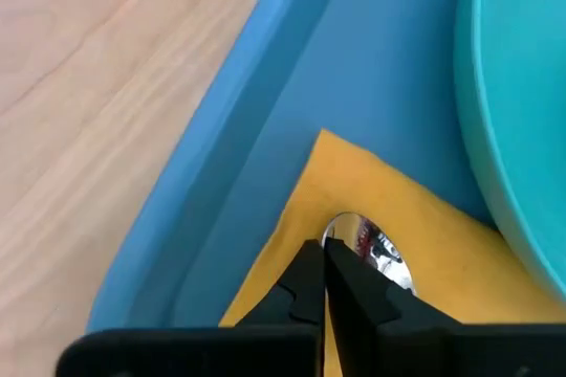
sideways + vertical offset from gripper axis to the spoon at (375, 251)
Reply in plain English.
0.019 meters right and 0.001 meters down should do it.

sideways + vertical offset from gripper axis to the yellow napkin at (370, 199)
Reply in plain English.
0.019 meters right and 0.012 meters up should do it.

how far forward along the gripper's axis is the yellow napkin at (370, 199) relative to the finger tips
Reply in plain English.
Close to 0.014 meters.

